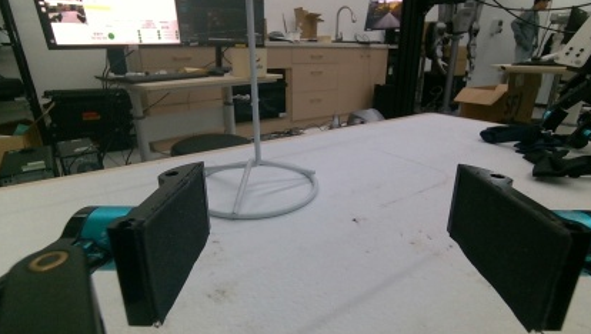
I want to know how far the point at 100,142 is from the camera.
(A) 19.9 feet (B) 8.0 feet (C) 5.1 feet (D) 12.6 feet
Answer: (B)
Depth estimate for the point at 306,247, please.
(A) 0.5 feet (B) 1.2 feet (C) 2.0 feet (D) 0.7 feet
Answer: (D)
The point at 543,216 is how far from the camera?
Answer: 0.2 feet
